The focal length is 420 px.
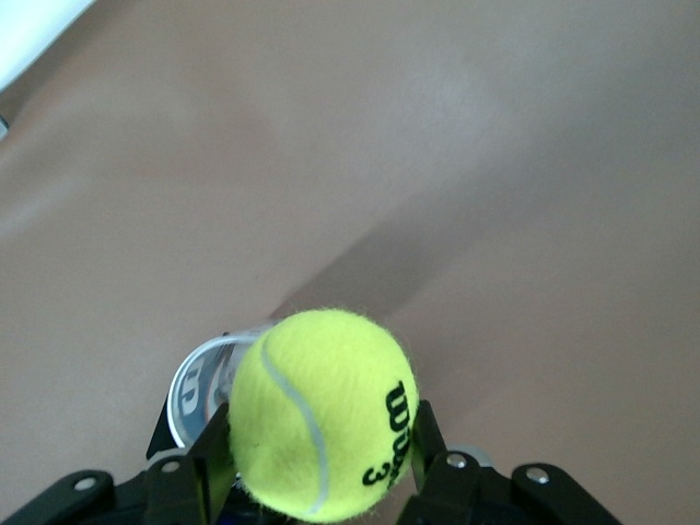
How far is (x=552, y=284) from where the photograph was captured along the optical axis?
17.40 inches

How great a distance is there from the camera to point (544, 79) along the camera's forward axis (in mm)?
432

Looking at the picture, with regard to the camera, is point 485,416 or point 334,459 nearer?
point 334,459

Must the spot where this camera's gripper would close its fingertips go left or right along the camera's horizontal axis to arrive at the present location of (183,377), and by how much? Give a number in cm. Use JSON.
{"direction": "left", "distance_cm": 9.3}

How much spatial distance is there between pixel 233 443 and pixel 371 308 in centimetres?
31.1

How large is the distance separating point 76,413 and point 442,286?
39.8 cm

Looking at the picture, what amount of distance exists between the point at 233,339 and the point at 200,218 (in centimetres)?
20.7

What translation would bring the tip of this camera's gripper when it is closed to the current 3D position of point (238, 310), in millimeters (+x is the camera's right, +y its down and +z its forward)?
(-105, -13, 268)

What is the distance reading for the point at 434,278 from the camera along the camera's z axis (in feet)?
1.436

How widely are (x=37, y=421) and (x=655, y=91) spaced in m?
0.721

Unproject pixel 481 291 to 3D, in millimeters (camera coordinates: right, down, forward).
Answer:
(134, 28, 440)

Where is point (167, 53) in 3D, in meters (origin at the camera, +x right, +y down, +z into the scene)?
(-0.184, -0.210, 0.417)

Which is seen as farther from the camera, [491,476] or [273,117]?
[273,117]

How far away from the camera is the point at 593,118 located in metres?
0.435

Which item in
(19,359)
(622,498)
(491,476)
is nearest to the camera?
(491,476)

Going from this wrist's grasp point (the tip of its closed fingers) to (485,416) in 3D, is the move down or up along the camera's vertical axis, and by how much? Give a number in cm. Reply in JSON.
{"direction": "down", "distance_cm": 10.1}

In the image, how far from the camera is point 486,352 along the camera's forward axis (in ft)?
1.453

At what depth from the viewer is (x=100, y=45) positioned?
0.415m

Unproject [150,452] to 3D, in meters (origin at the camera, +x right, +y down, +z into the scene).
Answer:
(-0.201, 0.187, 0.417)

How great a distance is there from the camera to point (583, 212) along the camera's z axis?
1.442ft

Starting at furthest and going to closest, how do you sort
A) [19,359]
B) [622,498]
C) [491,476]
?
1. [622,498]
2. [19,359]
3. [491,476]

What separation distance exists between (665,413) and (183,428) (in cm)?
48.9

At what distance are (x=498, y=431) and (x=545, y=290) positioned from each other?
0.158 m

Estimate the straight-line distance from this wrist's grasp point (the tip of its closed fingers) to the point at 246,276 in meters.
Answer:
0.288

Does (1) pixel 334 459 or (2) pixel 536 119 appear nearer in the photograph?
(1) pixel 334 459

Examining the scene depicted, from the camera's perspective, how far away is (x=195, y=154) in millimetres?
423

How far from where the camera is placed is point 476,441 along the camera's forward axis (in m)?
0.446
